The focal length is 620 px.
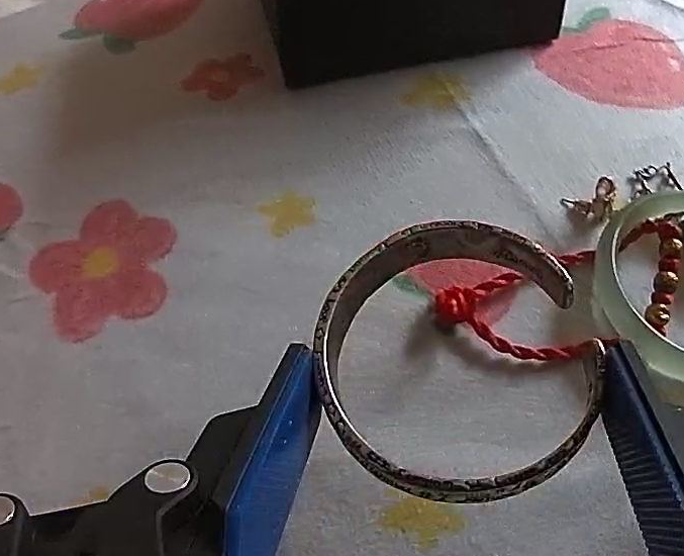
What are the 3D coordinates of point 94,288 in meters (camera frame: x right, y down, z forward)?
(-0.082, 0.005, 0.194)

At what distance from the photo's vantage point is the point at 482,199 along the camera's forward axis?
0.666ft

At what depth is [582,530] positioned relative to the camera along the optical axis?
0.14 meters

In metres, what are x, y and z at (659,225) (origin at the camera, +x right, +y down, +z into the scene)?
(0.099, -0.015, 0.176)

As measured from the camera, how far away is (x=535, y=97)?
23.4cm

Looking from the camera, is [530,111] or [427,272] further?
[530,111]

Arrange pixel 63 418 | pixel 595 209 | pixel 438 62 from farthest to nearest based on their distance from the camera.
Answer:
pixel 438 62 → pixel 595 209 → pixel 63 418

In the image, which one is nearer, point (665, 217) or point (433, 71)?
point (665, 217)

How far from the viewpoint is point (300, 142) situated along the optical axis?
22.8 centimetres

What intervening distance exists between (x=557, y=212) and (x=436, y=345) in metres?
0.07

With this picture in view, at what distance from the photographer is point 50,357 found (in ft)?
0.59

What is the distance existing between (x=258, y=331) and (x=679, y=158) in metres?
0.17

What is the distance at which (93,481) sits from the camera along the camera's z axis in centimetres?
15.5

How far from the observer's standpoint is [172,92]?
0.26 m

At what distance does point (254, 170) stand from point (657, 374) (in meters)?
0.15

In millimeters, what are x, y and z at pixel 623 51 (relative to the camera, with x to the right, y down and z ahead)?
(128, -104, 252)

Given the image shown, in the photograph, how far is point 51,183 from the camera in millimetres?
227

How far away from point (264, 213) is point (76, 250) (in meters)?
0.07

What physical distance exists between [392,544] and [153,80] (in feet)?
0.71

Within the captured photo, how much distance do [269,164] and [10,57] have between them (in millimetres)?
189

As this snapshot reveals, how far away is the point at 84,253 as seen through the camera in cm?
20.3

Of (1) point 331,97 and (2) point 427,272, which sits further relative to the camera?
(1) point 331,97

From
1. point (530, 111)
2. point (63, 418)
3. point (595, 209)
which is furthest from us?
point (530, 111)
